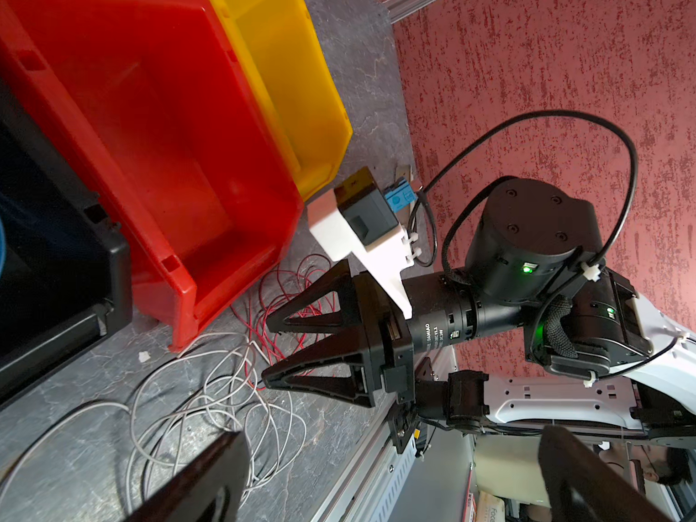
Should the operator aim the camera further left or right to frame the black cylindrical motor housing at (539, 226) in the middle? right
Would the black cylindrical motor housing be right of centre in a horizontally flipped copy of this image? no
